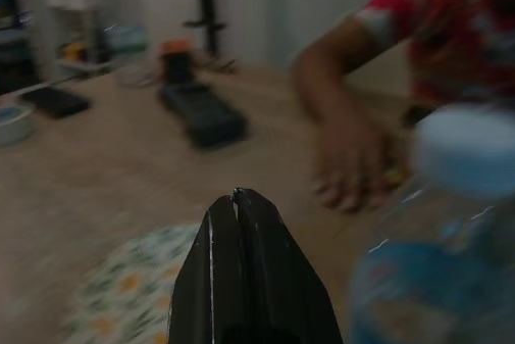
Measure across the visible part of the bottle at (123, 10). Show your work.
True span ≈ 5.7 cm
Edges: (103, 14), (140, 7)
Span in the image = √((140 − 103)² + (14 − 7)²) = 38 px
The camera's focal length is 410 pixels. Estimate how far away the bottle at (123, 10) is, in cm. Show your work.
Depth = focal length × true span ÷ span in the image = 410 × 5.7 ÷ 38 = 61.5 cm
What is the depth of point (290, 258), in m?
0.081
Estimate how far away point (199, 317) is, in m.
0.068
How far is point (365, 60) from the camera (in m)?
0.569
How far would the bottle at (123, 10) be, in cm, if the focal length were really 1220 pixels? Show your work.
Depth = focal length × true span ÷ span in the image = 1220 × 5.7 ÷ 38 = 183.0 cm
